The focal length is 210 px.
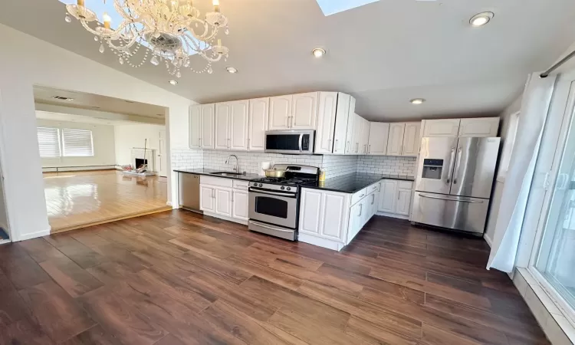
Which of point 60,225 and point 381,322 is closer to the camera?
point 381,322

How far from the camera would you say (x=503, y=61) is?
2295 mm

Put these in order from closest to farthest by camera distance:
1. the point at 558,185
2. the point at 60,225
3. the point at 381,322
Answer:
the point at 381,322
the point at 558,185
the point at 60,225

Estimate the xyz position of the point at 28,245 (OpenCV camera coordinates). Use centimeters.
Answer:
(-336, 95, 279)

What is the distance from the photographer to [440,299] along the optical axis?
208 centimetres

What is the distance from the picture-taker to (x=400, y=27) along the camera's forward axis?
2.03 meters

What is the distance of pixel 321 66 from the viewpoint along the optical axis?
2.80m

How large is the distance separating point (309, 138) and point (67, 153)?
11.8 meters

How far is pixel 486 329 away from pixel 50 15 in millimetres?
5334

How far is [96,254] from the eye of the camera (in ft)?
8.62

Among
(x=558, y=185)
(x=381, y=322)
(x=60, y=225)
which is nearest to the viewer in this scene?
(x=381, y=322)

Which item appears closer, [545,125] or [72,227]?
[545,125]

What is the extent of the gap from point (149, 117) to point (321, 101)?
702 cm

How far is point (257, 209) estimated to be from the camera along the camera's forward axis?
3.51m

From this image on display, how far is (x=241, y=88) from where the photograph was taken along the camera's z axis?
380 cm

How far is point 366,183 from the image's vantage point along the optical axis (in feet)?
12.0

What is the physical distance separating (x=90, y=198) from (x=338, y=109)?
594 cm

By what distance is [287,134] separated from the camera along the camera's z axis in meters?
3.55

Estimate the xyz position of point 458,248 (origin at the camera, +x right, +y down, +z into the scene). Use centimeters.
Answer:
(258, 115, 323)

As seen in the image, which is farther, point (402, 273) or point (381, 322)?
point (402, 273)

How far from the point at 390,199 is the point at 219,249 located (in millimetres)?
3536

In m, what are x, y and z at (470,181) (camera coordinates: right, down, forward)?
(3.10, 0.15, 3.63)

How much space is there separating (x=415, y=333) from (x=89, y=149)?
13564 mm
